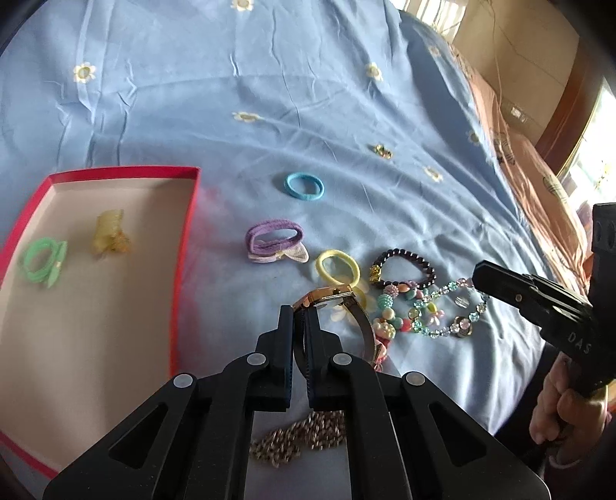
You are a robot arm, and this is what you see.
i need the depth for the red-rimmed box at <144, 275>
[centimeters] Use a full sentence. The camera sees the red-rimmed box at <144, 275> at a depth of 15.8 cm.
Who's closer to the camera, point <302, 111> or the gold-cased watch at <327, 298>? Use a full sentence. Of point <302, 111> and the gold-cased watch at <327, 298>, the one in front from the camera's view is the gold-cased watch at <327, 298>.
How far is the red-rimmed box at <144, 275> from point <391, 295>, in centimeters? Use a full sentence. The distance of the red-rimmed box at <144, 275> from point <391, 295> is about 20.3 cm.
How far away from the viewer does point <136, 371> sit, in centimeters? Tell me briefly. From the lens, point <136, 371> is about 11.6 cm away.
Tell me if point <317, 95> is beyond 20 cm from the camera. yes
